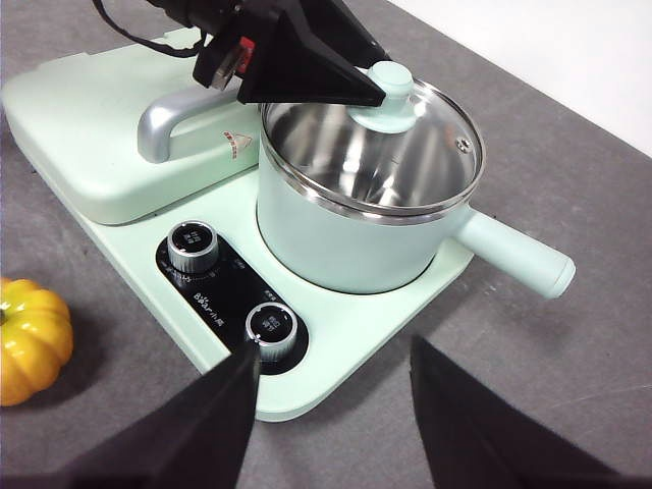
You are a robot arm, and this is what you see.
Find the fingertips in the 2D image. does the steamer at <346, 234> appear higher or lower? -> higher
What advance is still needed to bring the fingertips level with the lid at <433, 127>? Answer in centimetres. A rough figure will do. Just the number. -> 24
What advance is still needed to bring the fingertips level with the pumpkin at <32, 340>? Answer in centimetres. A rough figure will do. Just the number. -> 14
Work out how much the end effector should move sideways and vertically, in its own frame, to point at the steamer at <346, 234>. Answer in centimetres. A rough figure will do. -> right: 1, down: 3
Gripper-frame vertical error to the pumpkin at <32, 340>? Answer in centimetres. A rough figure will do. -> down: 9
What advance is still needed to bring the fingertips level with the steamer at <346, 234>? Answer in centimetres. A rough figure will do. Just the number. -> 16
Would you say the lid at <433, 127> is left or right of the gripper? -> right
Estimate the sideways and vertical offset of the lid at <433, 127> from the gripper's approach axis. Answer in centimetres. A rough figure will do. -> right: 7, up: 3
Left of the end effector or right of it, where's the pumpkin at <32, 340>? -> left
